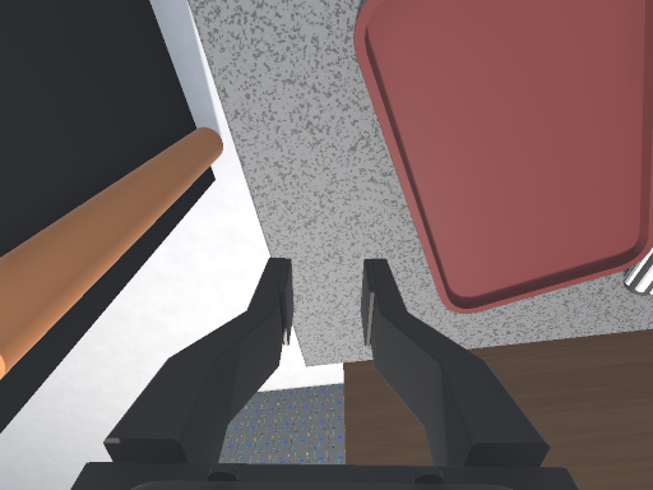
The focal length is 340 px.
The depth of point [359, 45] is 7.5 inches.
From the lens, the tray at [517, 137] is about 8.7 inches away.
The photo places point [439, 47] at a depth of 7.7 inches.
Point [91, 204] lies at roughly 19.5 inches from the camera.
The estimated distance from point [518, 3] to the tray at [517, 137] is 2.9 inches.
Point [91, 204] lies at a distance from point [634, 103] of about 23.6 inches.
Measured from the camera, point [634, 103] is 8.2 inches away.
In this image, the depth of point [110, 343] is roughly 53.7 inches.
